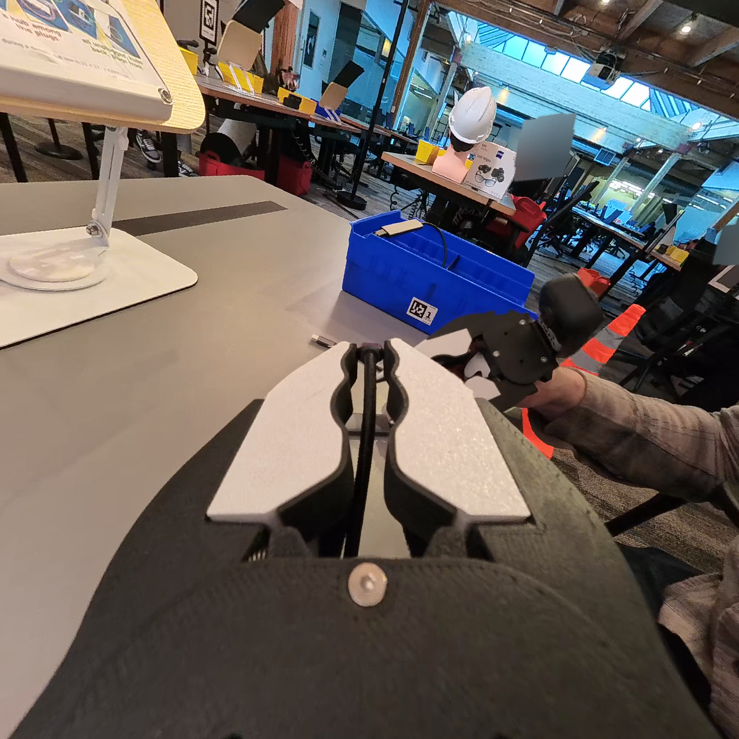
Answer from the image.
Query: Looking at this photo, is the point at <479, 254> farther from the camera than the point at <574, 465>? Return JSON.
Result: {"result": false}
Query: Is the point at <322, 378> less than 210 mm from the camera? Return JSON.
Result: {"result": true}
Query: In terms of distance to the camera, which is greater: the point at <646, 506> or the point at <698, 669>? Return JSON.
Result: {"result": "point at <646, 506>"}
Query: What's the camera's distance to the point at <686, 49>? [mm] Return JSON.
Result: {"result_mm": 4831}
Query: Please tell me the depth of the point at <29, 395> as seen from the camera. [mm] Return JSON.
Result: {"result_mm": 224}
